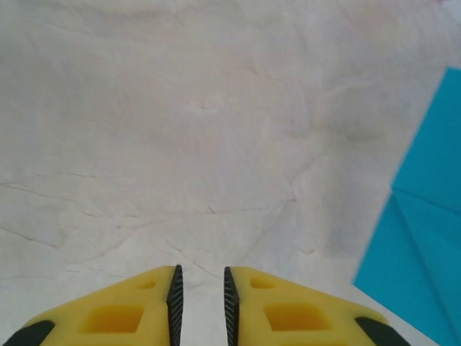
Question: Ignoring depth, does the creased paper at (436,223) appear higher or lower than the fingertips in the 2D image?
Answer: higher

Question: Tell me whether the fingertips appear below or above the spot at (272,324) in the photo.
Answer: above

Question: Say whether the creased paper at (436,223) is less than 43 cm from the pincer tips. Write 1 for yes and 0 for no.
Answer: 1

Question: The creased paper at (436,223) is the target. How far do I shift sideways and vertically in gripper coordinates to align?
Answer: right by 17.6 cm / down by 8.5 cm

